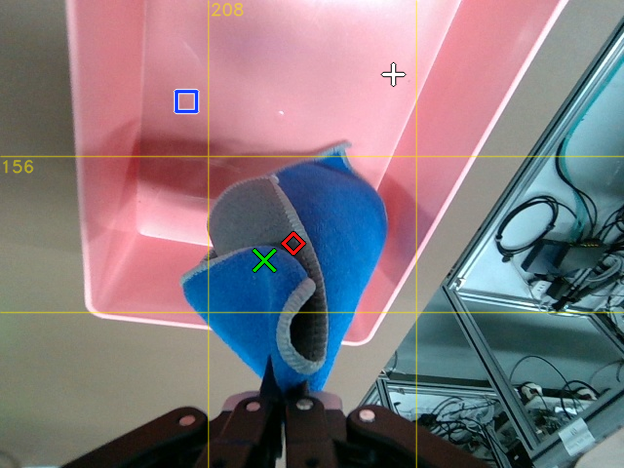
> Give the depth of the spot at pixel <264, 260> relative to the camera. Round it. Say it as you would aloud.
sixteen centimetres
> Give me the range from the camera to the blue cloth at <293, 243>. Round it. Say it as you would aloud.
seventeen centimetres
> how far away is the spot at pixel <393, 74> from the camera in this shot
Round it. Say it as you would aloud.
thirty-one centimetres
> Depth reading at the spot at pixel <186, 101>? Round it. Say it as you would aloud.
thirty centimetres
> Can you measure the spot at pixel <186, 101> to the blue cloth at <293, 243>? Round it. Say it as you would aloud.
nineteen centimetres
